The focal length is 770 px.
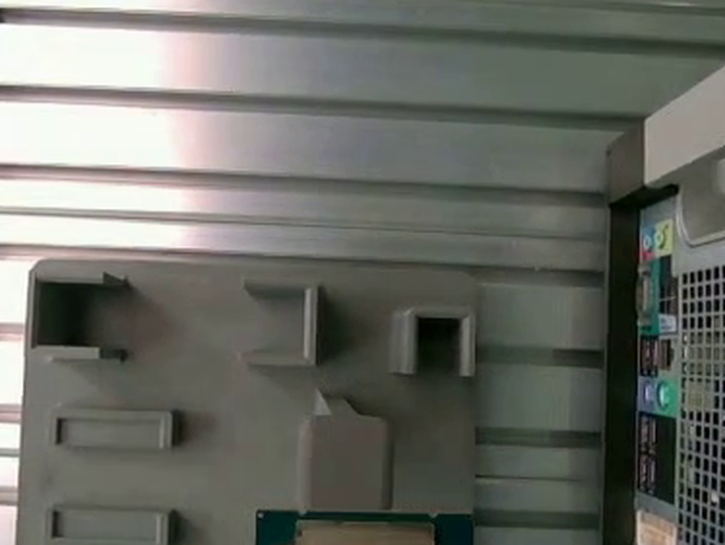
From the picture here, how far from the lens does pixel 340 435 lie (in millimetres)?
229

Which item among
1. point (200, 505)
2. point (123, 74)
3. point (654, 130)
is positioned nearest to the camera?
point (654, 130)

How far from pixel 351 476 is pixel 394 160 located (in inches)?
7.84

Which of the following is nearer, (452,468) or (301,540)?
(301,540)

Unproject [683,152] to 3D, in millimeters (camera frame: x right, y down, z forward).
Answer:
(122, -46, 303)

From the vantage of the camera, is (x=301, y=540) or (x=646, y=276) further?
(x=646, y=276)

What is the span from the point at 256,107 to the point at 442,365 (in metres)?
0.157

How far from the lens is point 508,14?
1.311 feet

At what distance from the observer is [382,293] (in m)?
0.375

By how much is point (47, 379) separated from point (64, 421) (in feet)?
0.080

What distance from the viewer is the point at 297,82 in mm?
389

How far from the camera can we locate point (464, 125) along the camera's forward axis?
39.2 cm

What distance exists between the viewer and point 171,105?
1.261 feet

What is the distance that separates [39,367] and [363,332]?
157mm

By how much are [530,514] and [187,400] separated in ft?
0.576

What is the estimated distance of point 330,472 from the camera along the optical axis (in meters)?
0.227

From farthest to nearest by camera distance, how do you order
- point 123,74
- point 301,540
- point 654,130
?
point 123,74 → point 654,130 → point 301,540

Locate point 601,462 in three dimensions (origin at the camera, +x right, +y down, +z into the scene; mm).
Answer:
(112, 89, 363)

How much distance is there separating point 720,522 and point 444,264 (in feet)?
0.542

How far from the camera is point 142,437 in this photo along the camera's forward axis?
0.351 metres

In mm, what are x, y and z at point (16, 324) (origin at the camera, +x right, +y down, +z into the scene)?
(-171, 26, 369)

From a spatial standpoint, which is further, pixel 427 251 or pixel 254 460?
pixel 427 251

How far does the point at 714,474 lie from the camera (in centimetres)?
29.6
